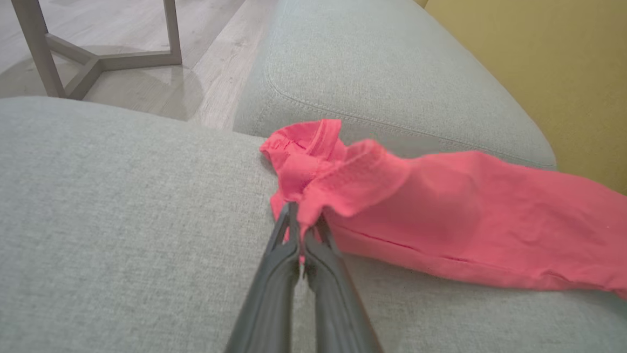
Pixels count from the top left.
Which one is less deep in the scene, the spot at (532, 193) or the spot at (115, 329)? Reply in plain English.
In the comparison between the spot at (532, 193) and the spot at (115, 329), the closer to the camera is the spot at (115, 329).
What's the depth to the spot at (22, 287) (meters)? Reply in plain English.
The photo places the spot at (22, 287) at a depth of 0.104m.
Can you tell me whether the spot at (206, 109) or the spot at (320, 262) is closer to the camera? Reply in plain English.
Of the spot at (206, 109) and the spot at (320, 262), nearest the camera position is the spot at (320, 262).
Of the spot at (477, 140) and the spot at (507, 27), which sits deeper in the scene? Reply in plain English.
Of the spot at (477, 140) and the spot at (507, 27), the one sitting further away is the spot at (507, 27).
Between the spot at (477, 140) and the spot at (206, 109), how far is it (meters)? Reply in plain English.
As the crow flies, the spot at (206, 109) to the spot at (477, 140) is 0.729m.
